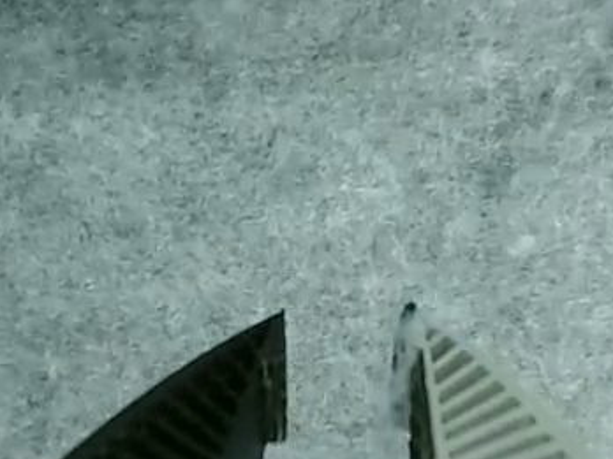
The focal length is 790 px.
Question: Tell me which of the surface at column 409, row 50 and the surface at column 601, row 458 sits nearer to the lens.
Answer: the surface at column 409, row 50

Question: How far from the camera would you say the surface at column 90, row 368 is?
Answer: approximately 199 mm

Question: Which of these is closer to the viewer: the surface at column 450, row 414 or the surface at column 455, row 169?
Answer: the surface at column 450, row 414

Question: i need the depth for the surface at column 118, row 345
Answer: approximately 196 mm

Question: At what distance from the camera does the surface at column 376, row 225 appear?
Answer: approximately 179 mm

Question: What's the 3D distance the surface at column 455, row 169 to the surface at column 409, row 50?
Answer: approximately 28 mm

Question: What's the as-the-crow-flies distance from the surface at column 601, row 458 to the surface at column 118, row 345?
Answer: approximately 122 mm

